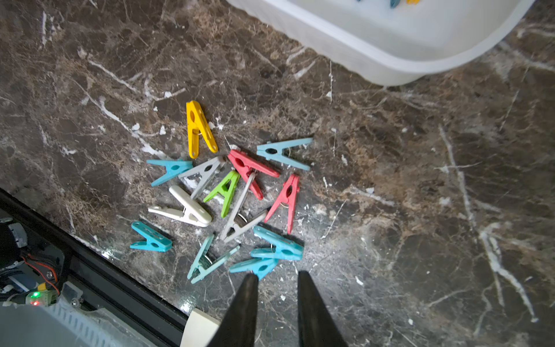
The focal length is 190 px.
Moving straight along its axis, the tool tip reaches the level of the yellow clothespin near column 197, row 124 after 6 inches.
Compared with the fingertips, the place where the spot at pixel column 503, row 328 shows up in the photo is lower.
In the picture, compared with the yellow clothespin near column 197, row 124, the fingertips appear lower.
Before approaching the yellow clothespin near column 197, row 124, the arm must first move 3 inches to the left and 1 inch up.
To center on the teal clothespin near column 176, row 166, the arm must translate left.
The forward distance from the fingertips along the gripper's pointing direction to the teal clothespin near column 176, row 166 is 5 inches.
